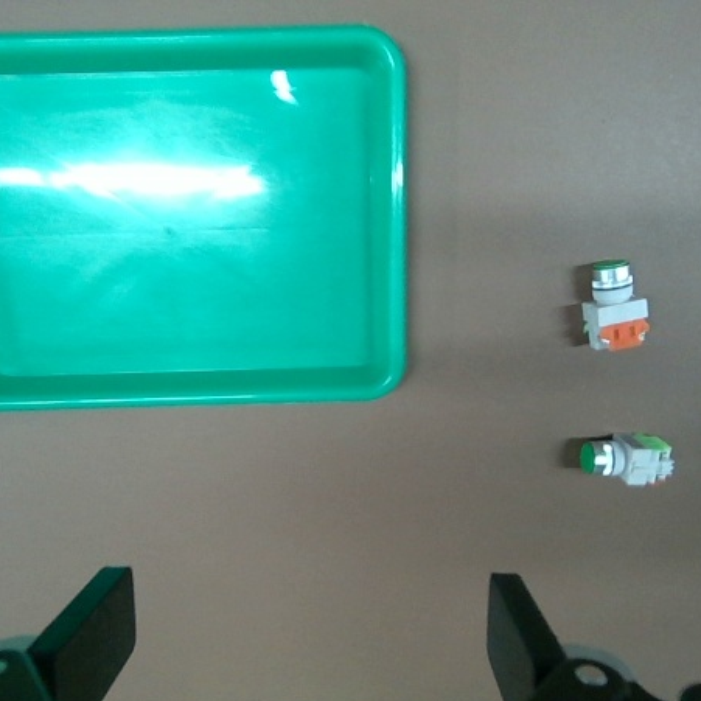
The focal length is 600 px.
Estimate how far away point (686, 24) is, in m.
0.41
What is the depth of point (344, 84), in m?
0.41
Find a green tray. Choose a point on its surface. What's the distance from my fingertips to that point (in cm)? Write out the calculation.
Where the fingertips would meet: at (312, 607), depth ≈ 16.4 cm
Green tray: at (160, 213), depth ≈ 43.1 cm
Forward = object depth − fingertip depth = 43.1 − 16.4 = 26.7 cm
Right of the fingertips ≈ -12.5 cm
Down from the fingertips ≈ -18.1 cm
Total distance = √(forward² + right² + down²) = √(26.7² + (-12.5)² + (-18.1)²) = 34.6 cm
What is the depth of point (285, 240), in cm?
43.9
